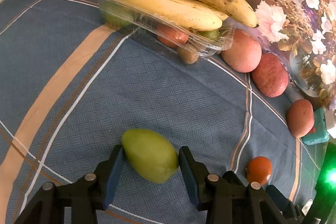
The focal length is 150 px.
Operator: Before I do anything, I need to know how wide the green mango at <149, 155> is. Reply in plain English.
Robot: About 0.035 m, judging by the image.
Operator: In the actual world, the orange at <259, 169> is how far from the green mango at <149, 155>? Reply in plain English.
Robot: The distance is about 0.140 m.
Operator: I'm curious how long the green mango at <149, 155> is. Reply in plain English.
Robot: Around 0.051 m long.
